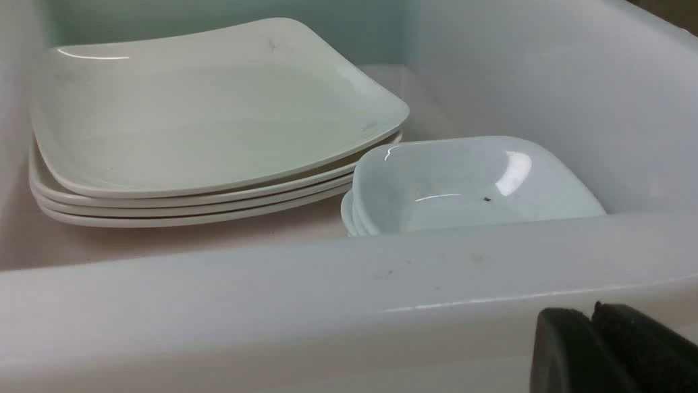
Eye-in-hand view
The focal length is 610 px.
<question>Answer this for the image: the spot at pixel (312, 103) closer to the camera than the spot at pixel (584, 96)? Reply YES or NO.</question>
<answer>NO</answer>
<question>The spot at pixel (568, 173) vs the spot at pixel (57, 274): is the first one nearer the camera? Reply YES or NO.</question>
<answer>NO</answer>
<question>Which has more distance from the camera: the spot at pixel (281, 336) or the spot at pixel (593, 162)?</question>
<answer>spot at pixel (593, 162)</answer>
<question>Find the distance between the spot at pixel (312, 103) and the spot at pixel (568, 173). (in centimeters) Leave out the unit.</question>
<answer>21.4</answer>
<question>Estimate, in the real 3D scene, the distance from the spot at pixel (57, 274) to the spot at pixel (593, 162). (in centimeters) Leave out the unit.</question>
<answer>29.1</answer>
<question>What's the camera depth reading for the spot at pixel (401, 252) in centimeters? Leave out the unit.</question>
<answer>14.1</answer>
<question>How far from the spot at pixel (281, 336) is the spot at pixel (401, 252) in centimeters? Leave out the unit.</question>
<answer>3.5</answer>
